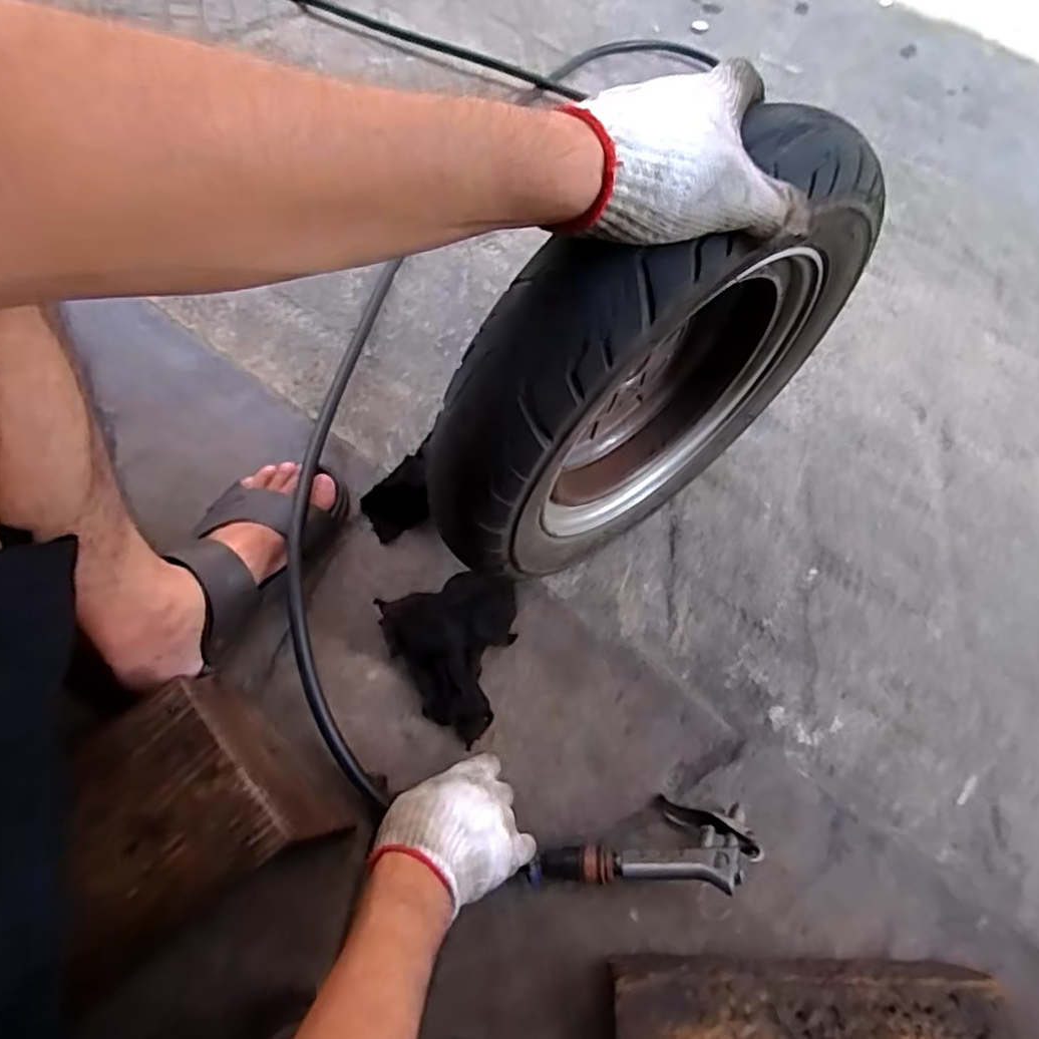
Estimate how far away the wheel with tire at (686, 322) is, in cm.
47.6
